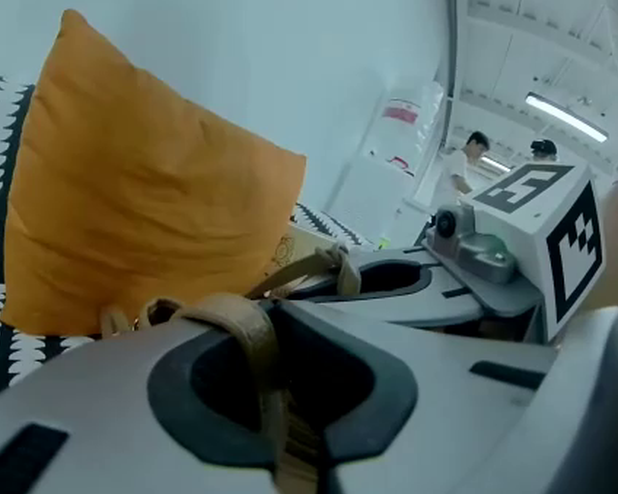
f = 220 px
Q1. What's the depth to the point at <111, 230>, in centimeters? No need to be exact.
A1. 18 cm.

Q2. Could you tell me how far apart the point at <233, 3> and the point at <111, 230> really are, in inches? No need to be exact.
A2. 21 in.

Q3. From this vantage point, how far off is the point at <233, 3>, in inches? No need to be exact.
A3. 11 in.

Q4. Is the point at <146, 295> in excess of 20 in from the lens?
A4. Nope.

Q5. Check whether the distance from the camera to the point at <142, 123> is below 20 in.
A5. Yep.

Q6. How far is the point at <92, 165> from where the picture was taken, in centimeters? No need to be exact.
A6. 14 cm.

